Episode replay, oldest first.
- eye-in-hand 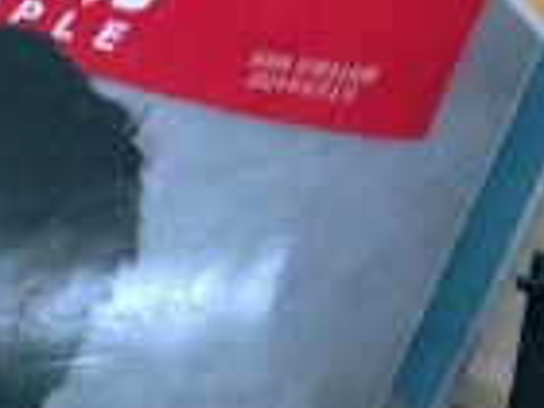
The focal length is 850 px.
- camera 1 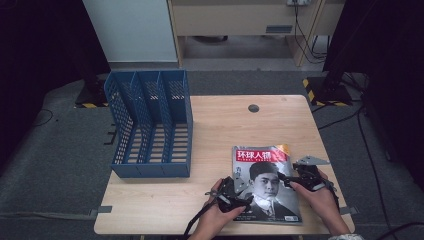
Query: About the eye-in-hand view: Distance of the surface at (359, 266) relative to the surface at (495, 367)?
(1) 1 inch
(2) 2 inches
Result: 1
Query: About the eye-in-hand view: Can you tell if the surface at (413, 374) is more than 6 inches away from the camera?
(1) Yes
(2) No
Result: 2
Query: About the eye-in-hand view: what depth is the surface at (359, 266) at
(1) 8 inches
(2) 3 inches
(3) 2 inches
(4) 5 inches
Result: 4
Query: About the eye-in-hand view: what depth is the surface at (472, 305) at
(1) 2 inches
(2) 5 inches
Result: 2
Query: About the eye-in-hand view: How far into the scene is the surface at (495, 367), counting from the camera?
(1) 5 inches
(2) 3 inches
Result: 1
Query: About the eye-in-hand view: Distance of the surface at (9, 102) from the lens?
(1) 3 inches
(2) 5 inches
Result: 2
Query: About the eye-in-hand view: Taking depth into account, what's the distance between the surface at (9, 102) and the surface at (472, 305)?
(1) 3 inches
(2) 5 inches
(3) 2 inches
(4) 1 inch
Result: 1
